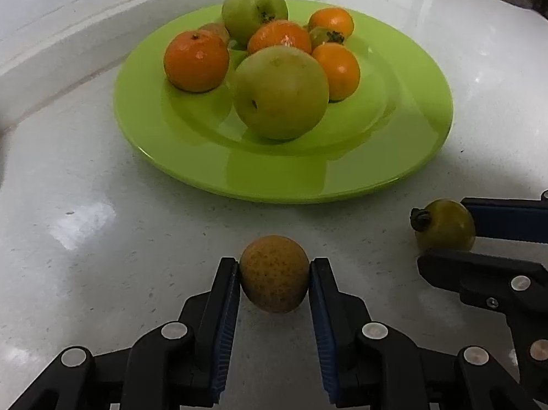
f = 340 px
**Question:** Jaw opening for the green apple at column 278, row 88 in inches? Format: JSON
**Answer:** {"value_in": 1.9}

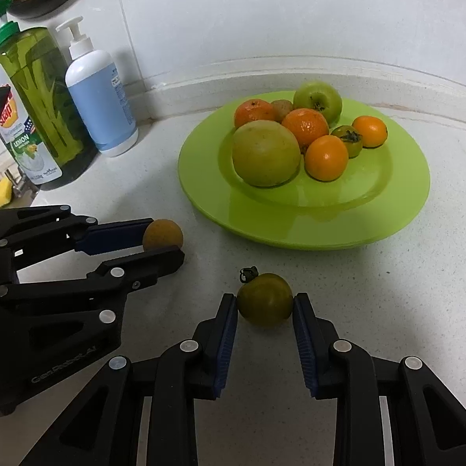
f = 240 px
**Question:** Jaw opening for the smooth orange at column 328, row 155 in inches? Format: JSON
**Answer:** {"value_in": 1.3}

